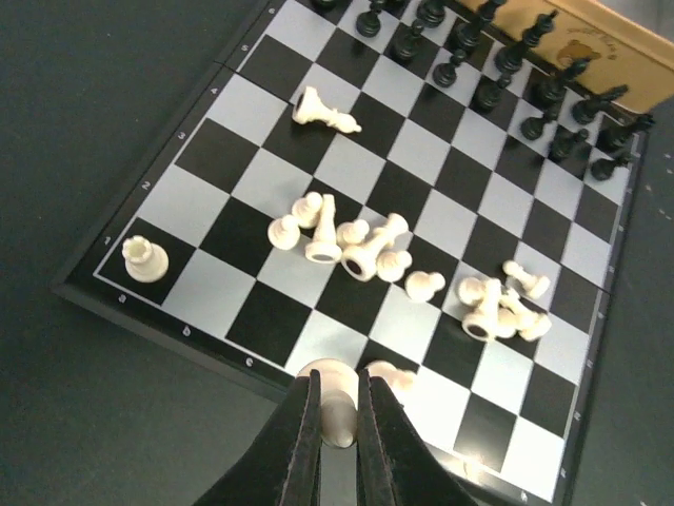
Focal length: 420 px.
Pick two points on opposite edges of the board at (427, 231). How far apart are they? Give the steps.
Actual size ≈ 27.3 cm
Edge pixels: (179, 113), (606, 316)
Size in the image = √((606 − 179)² + (316 − 113)²) = 473 px
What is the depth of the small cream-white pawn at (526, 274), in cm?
22.4
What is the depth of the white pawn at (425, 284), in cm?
21.7
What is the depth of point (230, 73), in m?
0.222
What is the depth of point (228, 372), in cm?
18.8
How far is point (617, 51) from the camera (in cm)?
28.0
